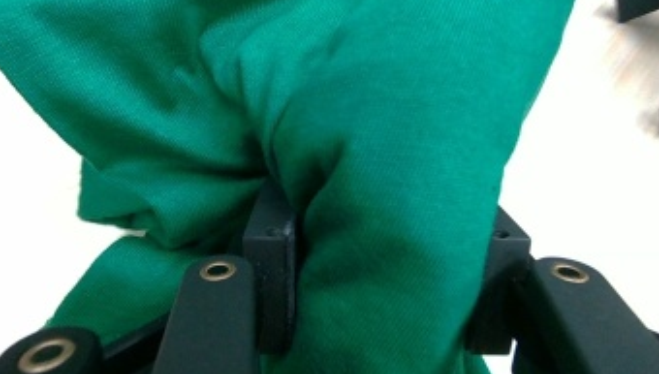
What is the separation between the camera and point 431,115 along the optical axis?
6.1 centimetres

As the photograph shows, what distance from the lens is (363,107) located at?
0.213 feet

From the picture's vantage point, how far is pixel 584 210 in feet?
0.66

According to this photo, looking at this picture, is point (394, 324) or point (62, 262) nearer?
point (394, 324)

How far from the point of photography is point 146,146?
9.1 centimetres

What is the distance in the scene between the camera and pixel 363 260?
66 mm

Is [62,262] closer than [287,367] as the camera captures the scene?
No

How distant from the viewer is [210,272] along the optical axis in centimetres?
7.1

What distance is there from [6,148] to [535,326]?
192 millimetres

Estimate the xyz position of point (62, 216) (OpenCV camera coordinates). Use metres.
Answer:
(-0.099, 0.011, 0.156)

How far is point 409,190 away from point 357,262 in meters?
0.01

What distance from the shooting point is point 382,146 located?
0.204ft

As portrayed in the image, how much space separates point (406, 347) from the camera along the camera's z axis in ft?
0.21

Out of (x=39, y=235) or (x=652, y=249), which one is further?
(x=652, y=249)

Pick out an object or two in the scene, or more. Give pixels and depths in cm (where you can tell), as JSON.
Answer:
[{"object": "pale counter", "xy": [597, 194], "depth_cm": 20.7}, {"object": "green cloth", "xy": [326, 117]}]

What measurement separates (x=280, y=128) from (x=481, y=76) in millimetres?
37

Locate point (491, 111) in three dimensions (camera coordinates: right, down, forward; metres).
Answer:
(0.025, -0.012, 0.063)

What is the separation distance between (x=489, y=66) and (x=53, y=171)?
0.17m
